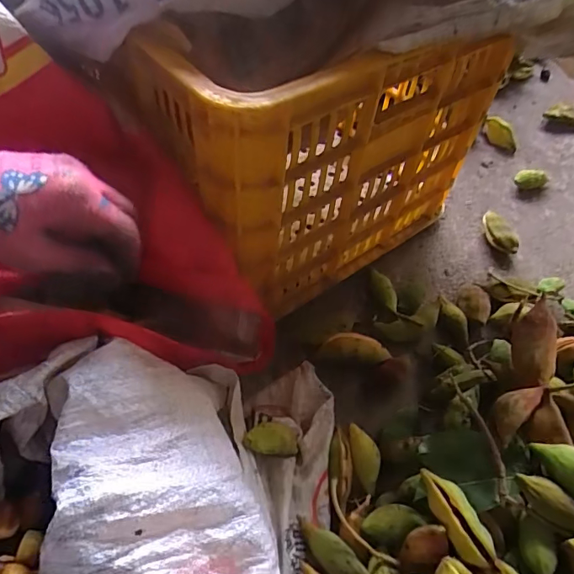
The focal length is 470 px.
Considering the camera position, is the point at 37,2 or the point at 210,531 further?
the point at 37,2

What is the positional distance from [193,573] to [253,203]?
0.278m

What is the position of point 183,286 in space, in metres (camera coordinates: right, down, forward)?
(-0.093, 0.000, 0.429)

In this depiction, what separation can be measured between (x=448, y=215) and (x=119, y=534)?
0.598 metres

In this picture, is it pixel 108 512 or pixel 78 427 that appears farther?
pixel 78 427

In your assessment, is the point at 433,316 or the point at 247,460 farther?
the point at 433,316

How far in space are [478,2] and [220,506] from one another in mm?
395

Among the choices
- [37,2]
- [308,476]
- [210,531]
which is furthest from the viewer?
[308,476]

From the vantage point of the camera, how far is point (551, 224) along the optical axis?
28.11 inches

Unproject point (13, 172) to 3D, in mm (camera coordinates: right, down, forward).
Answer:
(-159, -66, 283)

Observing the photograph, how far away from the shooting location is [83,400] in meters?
0.323

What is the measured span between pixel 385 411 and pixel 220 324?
20.4cm

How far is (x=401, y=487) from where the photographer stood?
16.47 inches

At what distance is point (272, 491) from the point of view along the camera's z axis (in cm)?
41.5

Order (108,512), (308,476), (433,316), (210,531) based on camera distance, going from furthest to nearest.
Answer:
(433,316)
(308,476)
(210,531)
(108,512)

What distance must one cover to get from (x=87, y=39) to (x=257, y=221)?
187 mm

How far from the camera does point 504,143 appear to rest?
80.4cm

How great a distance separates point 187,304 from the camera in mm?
442

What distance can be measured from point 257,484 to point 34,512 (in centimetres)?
16.8

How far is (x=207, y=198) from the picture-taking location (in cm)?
40.9

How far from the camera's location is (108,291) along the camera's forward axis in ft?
1.446

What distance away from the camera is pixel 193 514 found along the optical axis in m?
0.311

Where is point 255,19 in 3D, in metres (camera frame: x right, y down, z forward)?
(-0.023, -0.199, 0.359)
